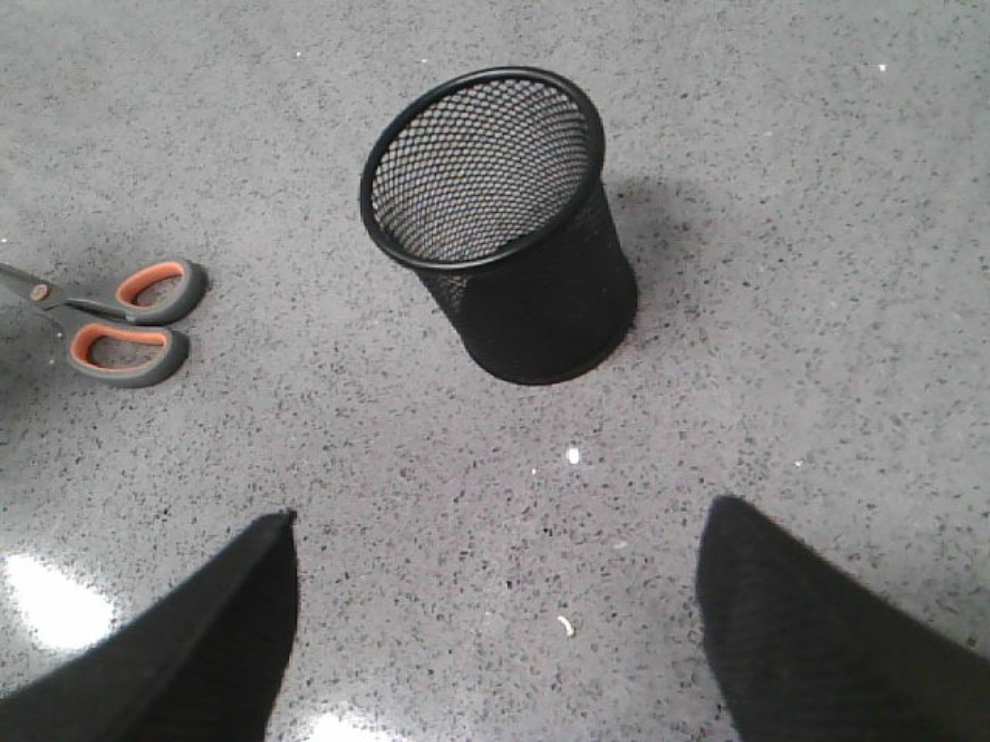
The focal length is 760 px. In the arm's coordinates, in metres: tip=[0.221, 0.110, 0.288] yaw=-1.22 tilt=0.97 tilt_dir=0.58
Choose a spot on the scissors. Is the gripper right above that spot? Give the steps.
Scissors: pixel (84, 313)
Going straight down, the gripper lands at: (669, 711)
Error right in the image ≈ -0.286 m
Error up in the image ≈ 0.216 m
Image right, in the arm's axes = (cos(yaw), sin(yaw)) = (cos(-1.22), sin(-1.22)) = (0.344, -0.939)
Image up, in the arm's axes = (-sin(yaw), cos(yaw)) = (0.939, 0.344)
Move = error right × image right + error up × image up = -0.286 × (0.344, -0.939) + 0.216 × (0.939, 0.344) = (0.104, 0.343) m
New position = tip + move = (0.221, 0.110) + (0.104, 0.343) = (0.325, 0.453) m
Distance to move = √(0.104² + 0.343²) = 0.358 m
Lined up (within 0.02 m)? 0.358 ≥ 0.02, so no
